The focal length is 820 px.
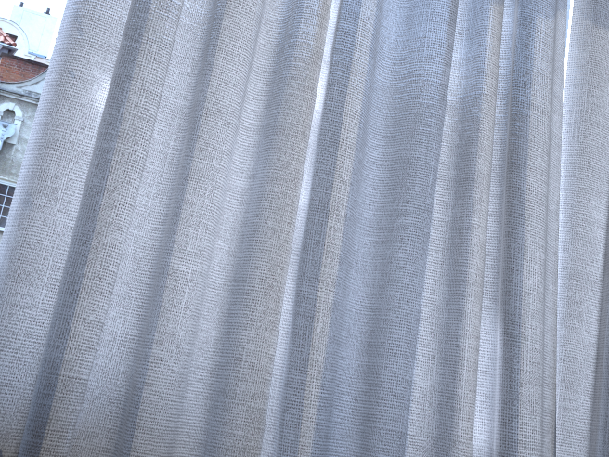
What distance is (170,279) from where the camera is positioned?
1.17 metres

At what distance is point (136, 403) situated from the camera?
3.73ft

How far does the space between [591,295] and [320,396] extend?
56 centimetres

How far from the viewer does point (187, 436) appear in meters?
1.19

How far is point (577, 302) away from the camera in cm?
143

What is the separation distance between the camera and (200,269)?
1200mm

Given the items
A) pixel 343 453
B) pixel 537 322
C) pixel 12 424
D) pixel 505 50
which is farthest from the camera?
pixel 505 50

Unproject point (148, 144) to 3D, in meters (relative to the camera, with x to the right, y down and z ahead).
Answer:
(-0.23, -0.12, 1.20)

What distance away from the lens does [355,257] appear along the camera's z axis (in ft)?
4.29

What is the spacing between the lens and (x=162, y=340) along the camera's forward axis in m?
1.16

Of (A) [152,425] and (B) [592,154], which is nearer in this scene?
(A) [152,425]

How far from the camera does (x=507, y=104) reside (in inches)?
56.6

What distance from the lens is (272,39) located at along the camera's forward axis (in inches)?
52.4

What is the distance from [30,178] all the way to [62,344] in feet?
0.79

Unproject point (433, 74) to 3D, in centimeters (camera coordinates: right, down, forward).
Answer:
(21, -26, 135)

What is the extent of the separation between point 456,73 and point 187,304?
0.61m

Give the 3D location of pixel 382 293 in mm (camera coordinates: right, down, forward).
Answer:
(122, 102, 1281)

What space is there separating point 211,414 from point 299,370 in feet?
0.46

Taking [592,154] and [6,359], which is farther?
[592,154]

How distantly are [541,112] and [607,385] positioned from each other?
1.58 feet

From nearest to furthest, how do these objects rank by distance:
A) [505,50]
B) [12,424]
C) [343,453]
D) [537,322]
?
1. [12,424]
2. [343,453]
3. [537,322]
4. [505,50]

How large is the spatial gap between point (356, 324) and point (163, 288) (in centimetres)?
31

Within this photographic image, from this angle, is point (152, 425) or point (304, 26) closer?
point (152, 425)
